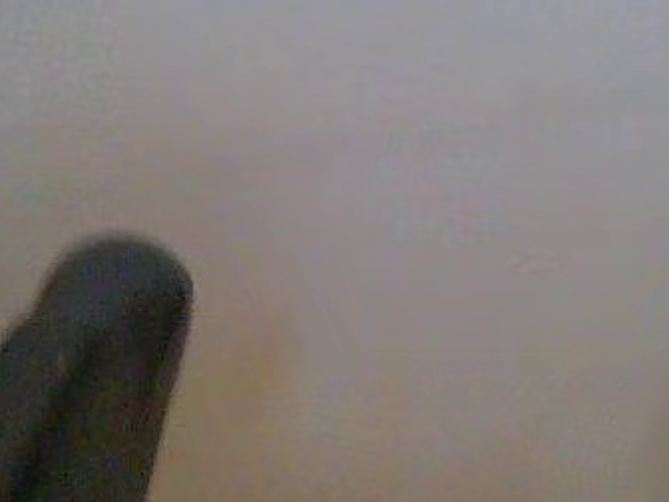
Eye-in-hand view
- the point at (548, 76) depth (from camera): 384 millimeters
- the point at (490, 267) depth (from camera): 449 millimeters
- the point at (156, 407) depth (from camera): 95 millimeters
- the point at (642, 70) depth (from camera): 389 millimeters
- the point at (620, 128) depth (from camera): 407 millimeters
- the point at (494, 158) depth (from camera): 407 millimeters
